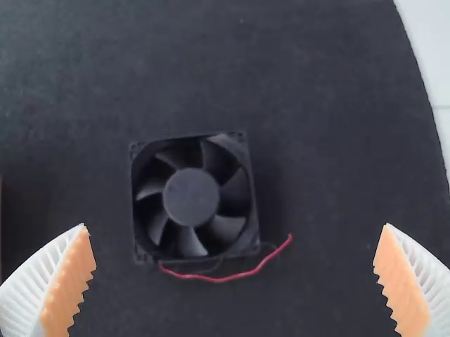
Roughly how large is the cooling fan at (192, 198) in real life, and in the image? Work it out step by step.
Actual size ≈ 9.3 cm
Edge pixels: (186, 136), (199, 258)
Apparent size = √((199 - 186)² + (258 - 136)²) = 123 px
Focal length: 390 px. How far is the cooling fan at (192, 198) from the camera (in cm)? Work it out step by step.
Depth = focal length · actual size / apparent size = 390 · 9.3 / 123 = 29.5 cm
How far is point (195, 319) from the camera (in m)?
0.284
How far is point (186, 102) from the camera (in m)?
0.339
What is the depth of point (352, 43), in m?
0.361
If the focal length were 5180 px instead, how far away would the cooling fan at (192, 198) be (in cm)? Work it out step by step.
Depth = focal length · actual size / apparent size = 5180 · 9.3 / 123 = 391.7 cm
